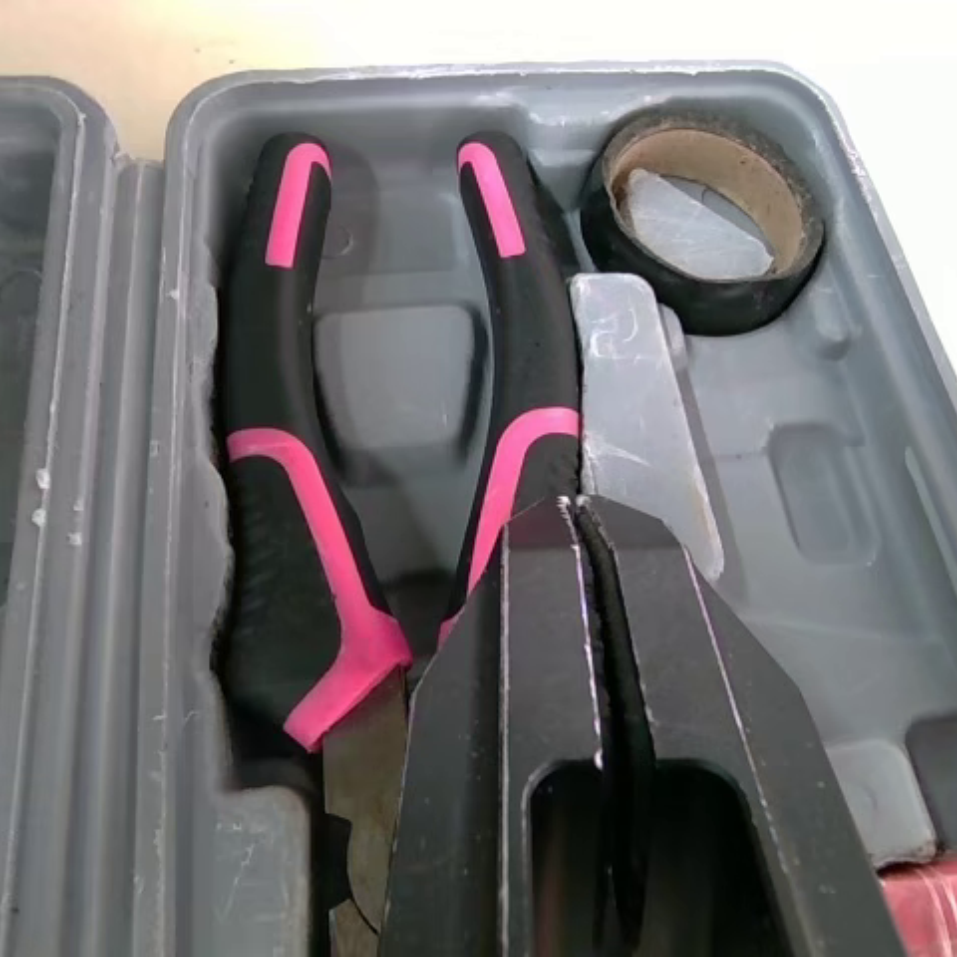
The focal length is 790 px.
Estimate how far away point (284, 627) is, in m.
0.088
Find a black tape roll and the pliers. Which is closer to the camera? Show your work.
Black tape roll: at (698, 148), depth ~ 13.1 cm
Pliers: at (318, 656), depth ~ 8.6 cm
Compare the depths: 8.6 < 13.1
Answer: pliers
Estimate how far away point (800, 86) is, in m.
0.130
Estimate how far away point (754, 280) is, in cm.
12.0
